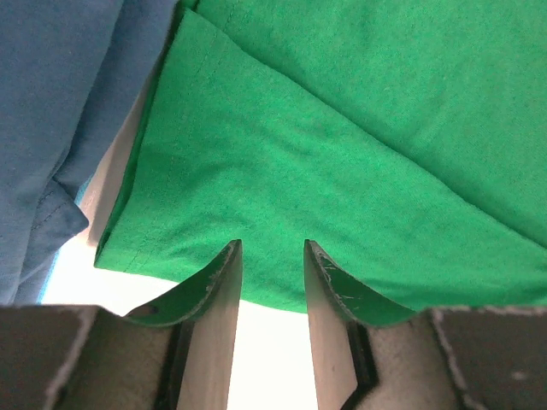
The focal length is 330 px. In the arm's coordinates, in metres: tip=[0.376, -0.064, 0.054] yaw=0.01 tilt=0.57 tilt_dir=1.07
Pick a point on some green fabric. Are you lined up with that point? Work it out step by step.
Green fabric: at (374, 130)
Going straight down, the gripper lands at: (251, 211)
Offset right in the image: about 0.073 m
Offset up in the image: about 0.042 m
Image right, in the arm's axes = (cos(yaw), sin(yaw)) = (cos(0.01), sin(0.01)) = (1.000, 0.010)
Image up, in the arm's axes = (-sin(yaw), cos(yaw)) = (-0.010, 1.000)
Move = offset right * image right + offset up * image up = 0.073 * (1.000, 0.010) + 0.042 * (-0.010, 1.000) = (0.073, 0.043) m
New position = tip + move = (0.376, -0.064) + (0.073, 0.043) = (0.449, -0.021) m
Distance to move = sqrt(0.073^2 + 0.043^2) = 0.085 m
Lined up (within 0.02 m)? 0.085 >= 0.02, so no
